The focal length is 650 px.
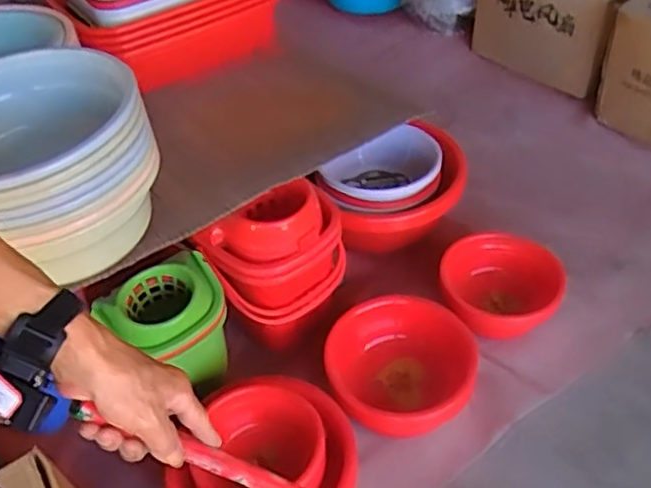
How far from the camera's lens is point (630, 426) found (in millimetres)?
1427

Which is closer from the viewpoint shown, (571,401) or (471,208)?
(571,401)

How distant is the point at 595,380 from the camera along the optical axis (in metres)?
1.504

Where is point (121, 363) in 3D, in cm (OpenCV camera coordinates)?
(-15.4, 9.0, 48.4)

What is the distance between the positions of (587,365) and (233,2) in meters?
1.128

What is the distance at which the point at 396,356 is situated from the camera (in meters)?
1.503

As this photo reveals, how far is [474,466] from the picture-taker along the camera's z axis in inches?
53.54

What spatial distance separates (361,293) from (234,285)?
15.28 inches

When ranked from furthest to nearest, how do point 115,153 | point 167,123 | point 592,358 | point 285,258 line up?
point 592,358 > point 285,258 > point 167,123 > point 115,153

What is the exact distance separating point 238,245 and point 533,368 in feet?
2.452

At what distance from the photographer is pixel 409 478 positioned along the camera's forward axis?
4.428 ft

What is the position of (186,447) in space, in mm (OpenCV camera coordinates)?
(-122, 178, 563)

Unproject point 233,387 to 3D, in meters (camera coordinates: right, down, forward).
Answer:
(-0.186, 0.289, 1.298)

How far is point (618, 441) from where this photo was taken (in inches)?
55.21

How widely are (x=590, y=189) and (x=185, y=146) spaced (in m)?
1.302

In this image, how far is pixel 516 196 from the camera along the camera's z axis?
190.9 cm

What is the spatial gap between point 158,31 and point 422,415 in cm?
89.0

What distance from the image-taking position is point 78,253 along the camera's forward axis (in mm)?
798

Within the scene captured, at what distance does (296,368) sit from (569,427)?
651 mm

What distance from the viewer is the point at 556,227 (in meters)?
1.822

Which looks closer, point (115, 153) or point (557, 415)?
point (115, 153)

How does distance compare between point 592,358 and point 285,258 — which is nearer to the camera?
point 285,258

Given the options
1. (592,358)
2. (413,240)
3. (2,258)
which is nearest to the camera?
(2,258)
